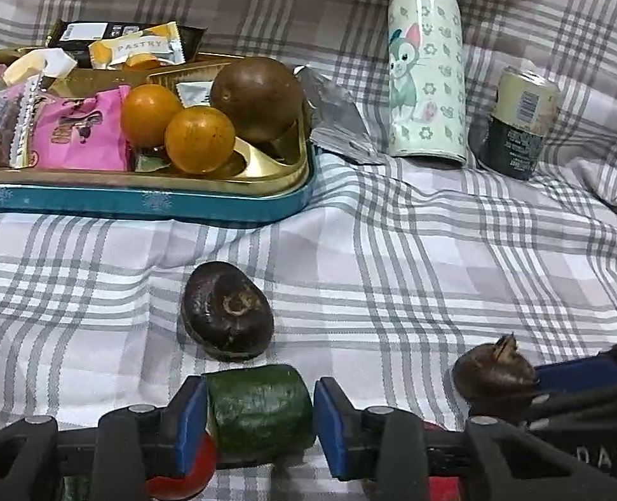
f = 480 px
From where this photo was taken, how far away is the spot at pixel x=261, y=70? (in inches) Number only.

11.4

Please report the distance between the lens and the spot at pixel x=302, y=110. (in inches) Number only.

12.6

Give me the depth of the spot at pixel x=299, y=124. (in inches) Number only.

12.3

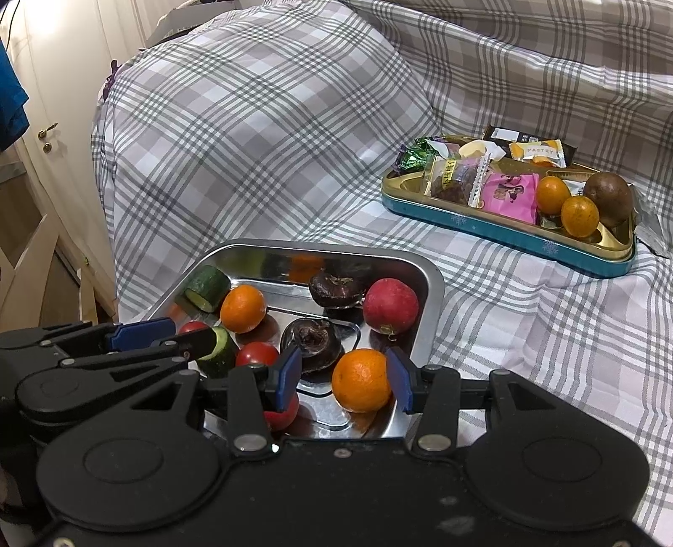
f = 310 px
From where this photo was taken, how far away is the spot at pixel x=299, y=402? (in inches) Number only.

8.1

Please report the distance between the lens and the spot at pixel x=606, y=305. (in inches) Number only.

7.7

Give me the depth of the spot at pixel x=424, y=234. (in inches) Number only.

12.6

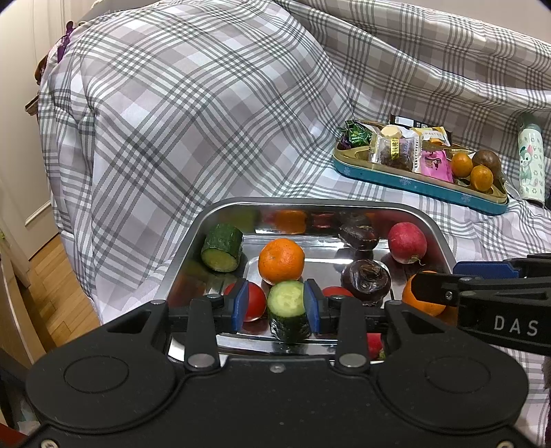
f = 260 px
From where this photo was taken, how far away is the spot at pixel x=225, y=233? (in inches) Number only.

9.1

Please report the distance between the lens and the spot at pixel x=415, y=270. (in inches) Number only.

9.0

Give me the depth of the spot at pixel x=175, y=275. (in inches) Number only.

7.8

